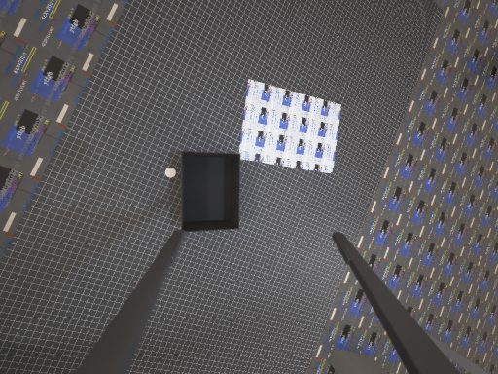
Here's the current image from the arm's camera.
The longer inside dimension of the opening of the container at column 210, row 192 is 162 millimeters.
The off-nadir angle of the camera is 16°.
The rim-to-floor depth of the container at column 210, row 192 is 96 millimeters.
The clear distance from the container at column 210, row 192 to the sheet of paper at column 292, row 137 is 18 millimeters.
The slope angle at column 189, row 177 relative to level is 0°.
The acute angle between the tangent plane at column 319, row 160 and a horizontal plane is 0°.
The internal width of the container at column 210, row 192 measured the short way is 119 millimeters.
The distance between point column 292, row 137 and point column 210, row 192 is 275 millimeters.
